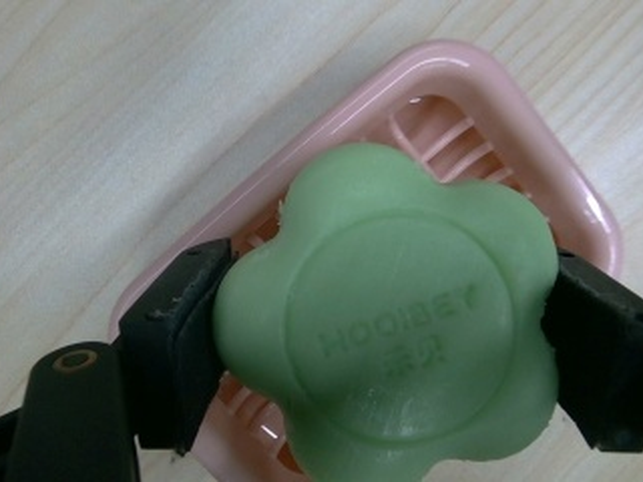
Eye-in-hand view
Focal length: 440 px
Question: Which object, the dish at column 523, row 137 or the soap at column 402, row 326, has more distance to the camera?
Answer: the dish

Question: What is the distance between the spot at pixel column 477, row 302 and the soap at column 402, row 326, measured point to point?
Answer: 13 millimeters

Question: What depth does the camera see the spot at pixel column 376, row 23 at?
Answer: 132 millimeters

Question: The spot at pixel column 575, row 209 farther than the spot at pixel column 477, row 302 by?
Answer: 38 millimeters

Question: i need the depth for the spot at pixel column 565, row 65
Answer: 136 millimeters

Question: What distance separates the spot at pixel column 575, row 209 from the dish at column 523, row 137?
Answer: 24 millimeters

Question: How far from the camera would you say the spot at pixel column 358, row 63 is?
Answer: 133 millimeters

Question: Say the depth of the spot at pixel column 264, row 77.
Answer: 132 millimeters

